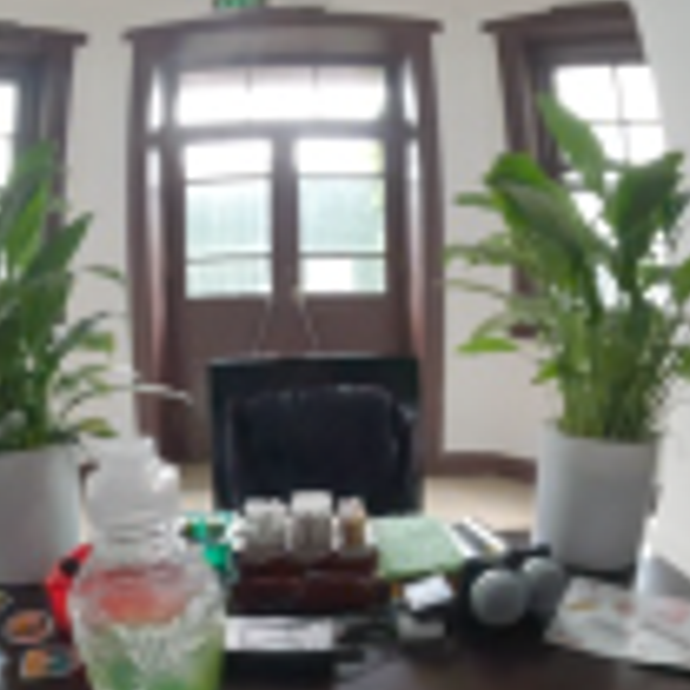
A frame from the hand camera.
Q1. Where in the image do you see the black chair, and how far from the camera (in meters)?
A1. (321, 427), 1.09 m

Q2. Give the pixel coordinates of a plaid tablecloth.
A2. No plaid tablecloth in view

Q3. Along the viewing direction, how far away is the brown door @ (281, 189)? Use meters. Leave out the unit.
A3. 3.65

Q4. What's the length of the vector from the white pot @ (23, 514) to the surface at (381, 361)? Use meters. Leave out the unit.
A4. 0.82

